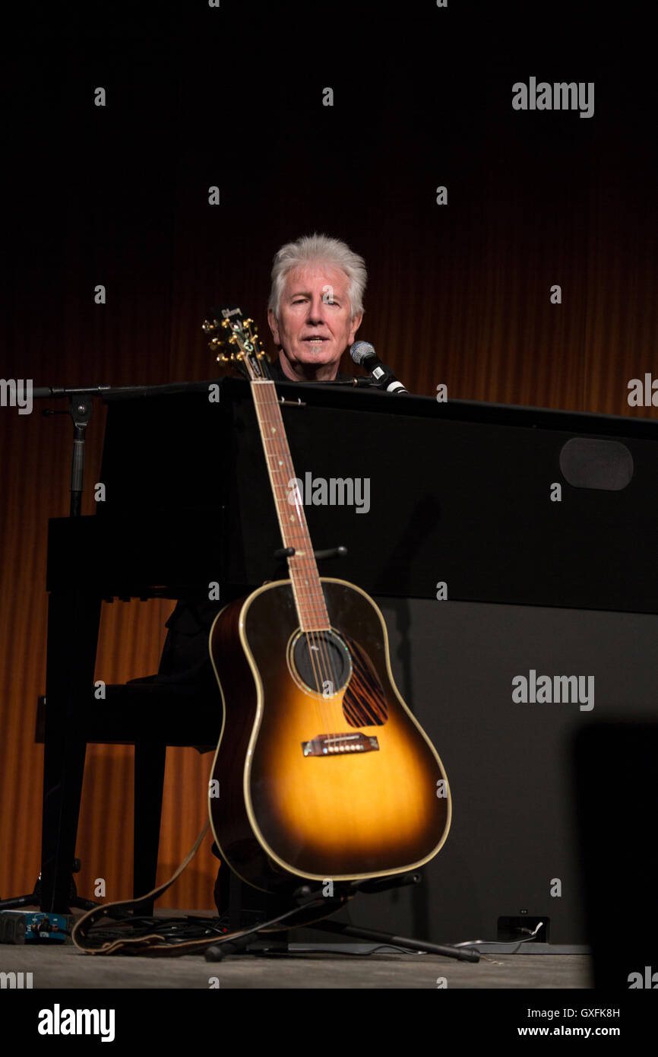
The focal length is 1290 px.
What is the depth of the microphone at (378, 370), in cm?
280.3
